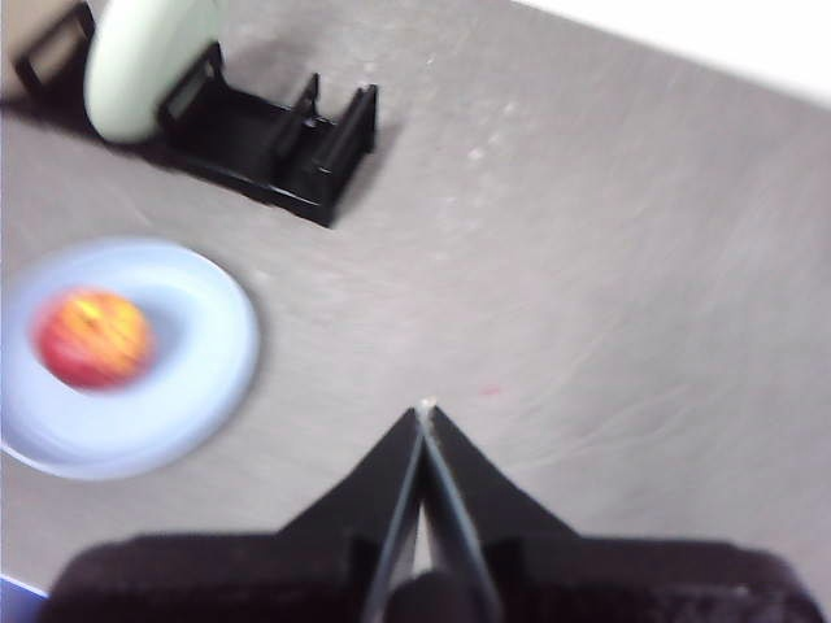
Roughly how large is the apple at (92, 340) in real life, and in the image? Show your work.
Actual size ≈ 7.2 cm
Edges: (92, 288), (92, 390)
Size in pixels = 390 - 288 = 102 px
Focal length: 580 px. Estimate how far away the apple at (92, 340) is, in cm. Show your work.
Depth = focal length * actual size / size in pixels = 580 * 7.2 / 102 = 40.9 cm
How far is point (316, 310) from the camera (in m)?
0.520
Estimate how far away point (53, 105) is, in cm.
58.8
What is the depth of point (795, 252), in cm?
62.3
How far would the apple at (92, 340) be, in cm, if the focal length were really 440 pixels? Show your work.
Depth = focal length * actual size / size in pixels = 440 * 7.2 / 102 = 31.1 cm
